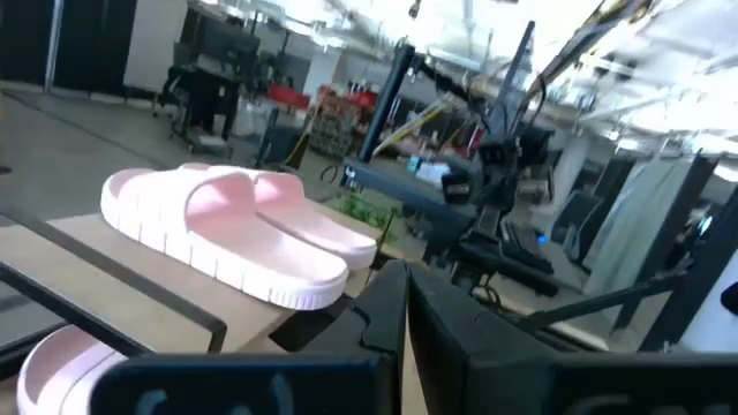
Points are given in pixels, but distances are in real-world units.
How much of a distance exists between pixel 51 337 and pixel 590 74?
4928 mm

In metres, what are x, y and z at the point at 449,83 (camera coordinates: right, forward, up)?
(0.273, 1.323, 0.456)

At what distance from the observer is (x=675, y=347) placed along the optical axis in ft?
2.297

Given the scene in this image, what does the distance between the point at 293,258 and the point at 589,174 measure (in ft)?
15.276

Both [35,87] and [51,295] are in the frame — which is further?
[35,87]

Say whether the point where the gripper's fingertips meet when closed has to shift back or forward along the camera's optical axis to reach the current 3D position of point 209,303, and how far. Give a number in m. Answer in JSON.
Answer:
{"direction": "forward", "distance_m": 0.167}

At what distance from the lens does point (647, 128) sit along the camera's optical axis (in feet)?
13.315

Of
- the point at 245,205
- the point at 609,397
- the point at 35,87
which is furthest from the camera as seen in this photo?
the point at 35,87

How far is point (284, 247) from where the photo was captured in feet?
1.140

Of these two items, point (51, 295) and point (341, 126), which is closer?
point (51, 295)

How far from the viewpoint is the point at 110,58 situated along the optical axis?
13.430ft

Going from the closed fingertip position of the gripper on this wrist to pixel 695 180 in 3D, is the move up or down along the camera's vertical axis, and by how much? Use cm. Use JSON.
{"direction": "up", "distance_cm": 27.7}

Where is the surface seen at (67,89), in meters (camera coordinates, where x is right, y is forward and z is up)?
(-3.231, 3.913, 1.299)

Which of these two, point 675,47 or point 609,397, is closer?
point 609,397

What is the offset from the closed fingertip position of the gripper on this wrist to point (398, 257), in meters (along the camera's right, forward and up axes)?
(0.054, 0.809, -0.093)

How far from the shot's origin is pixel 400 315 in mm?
71

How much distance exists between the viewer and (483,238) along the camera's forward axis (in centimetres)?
76.0

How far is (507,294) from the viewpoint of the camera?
922 millimetres

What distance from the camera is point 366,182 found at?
1.141m

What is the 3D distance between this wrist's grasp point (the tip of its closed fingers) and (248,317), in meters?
0.206

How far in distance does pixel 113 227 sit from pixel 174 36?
4.925 meters

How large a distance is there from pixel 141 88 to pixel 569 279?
483.7 cm

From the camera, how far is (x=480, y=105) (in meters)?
1.365

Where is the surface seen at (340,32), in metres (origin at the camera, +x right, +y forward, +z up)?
(-0.359, 4.242, 2.042)

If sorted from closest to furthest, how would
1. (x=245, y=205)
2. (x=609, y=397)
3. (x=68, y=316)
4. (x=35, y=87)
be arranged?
(x=609, y=397), (x=68, y=316), (x=245, y=205), (x=35, y=87)

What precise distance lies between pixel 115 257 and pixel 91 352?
4.10 inches

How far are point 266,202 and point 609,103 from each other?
4.758 m
